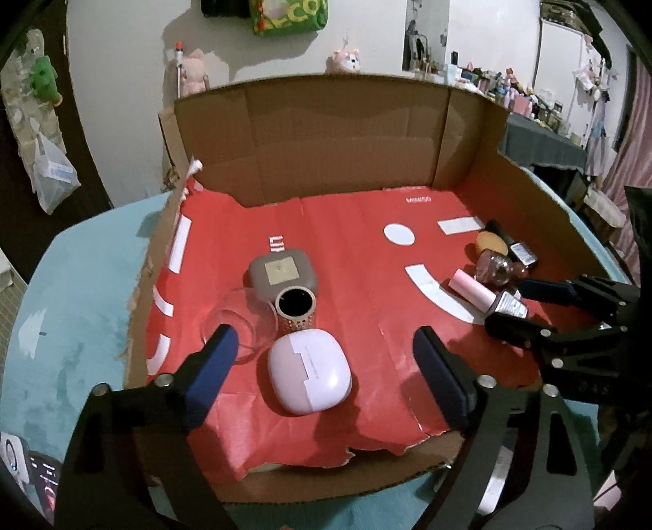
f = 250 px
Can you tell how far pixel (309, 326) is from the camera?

15.8 cm

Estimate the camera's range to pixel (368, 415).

13.1 cm

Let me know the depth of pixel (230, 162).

22.6 cm

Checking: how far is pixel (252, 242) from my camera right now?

23.0 cm

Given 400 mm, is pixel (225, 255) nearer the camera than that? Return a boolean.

True

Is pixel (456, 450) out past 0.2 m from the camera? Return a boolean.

False

